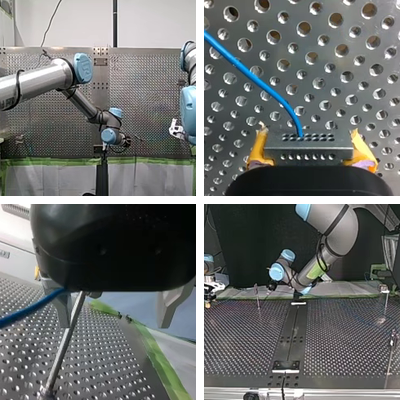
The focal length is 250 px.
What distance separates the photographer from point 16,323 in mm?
369

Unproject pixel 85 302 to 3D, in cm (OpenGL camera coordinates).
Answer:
(-3.5, -0.1, -68.1)

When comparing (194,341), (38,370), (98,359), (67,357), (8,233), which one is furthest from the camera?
(8,233)

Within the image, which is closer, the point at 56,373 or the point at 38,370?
the point at 56,373

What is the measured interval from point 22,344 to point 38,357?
0.03 metres

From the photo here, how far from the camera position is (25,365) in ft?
0.89

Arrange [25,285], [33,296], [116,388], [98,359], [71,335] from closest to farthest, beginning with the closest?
[71,335] < [116,388] < [98,359] < [33,296] < [25,285]

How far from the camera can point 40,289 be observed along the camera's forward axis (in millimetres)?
633

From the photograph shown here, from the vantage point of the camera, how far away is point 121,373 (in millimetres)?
339

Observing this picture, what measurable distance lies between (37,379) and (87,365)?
0.09 metres

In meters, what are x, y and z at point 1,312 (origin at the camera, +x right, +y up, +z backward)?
(-0.153, -0.016, -0.392)

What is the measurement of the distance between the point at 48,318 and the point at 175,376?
23.9cm

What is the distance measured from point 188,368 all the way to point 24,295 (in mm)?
361

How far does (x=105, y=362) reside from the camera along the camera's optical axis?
1.158 ft

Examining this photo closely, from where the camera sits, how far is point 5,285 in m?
0.54

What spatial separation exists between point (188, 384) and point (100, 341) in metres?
0.16

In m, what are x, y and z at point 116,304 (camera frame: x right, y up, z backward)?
(0.059, -0.007, -0.792)

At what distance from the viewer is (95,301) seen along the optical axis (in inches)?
27.03

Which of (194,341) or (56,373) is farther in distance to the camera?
(194,341)

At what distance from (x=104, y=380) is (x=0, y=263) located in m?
0.93

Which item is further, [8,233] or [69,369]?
[8,233]

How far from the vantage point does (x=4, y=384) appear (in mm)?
227

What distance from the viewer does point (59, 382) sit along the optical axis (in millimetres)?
263
